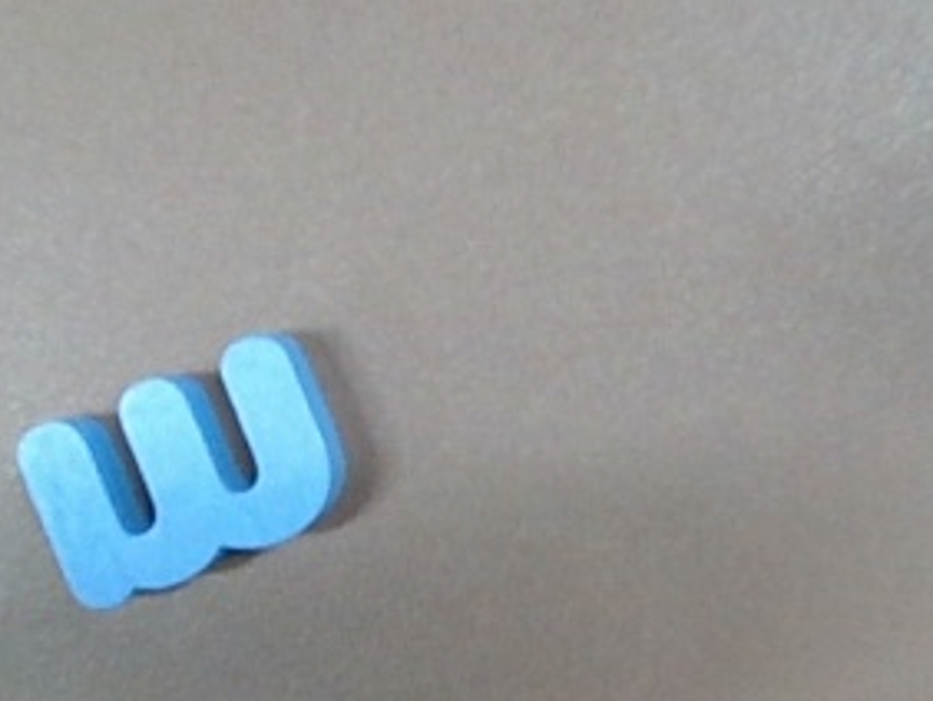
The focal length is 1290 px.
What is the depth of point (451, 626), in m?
0.158
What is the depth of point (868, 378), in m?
0.151
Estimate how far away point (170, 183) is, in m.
0.158
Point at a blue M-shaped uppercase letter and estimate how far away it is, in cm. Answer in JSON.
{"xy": [124, 540], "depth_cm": 15.3}
